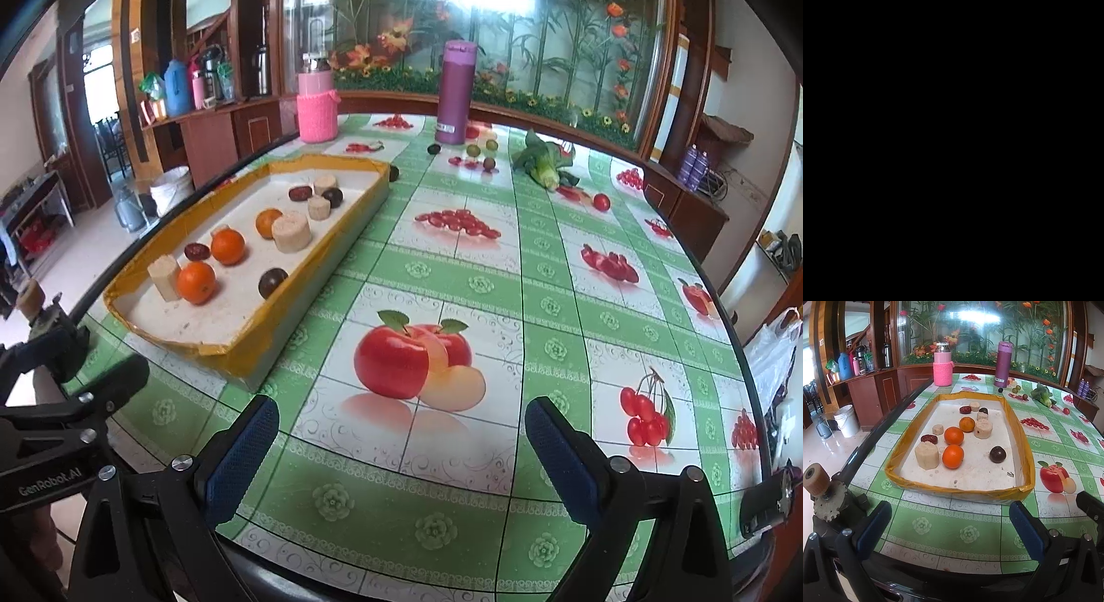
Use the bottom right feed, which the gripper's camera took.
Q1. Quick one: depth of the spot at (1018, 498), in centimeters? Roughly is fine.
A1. About 15 cm

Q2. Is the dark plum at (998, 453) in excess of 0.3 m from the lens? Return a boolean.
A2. False

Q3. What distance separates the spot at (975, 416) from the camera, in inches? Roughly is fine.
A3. About 13 in

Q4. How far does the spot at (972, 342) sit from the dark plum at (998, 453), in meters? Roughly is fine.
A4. About 1.38 m

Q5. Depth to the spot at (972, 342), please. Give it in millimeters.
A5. About 1081 mm

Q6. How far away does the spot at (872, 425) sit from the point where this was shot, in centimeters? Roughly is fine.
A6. About 152 cm

